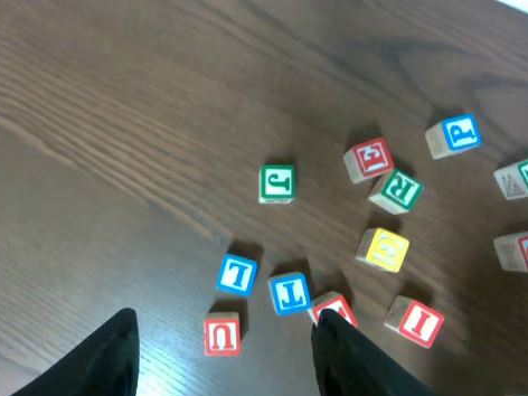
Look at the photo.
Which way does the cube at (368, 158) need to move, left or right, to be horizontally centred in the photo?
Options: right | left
left
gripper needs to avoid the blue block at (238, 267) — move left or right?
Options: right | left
left
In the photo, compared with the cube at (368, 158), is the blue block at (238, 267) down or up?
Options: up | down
down
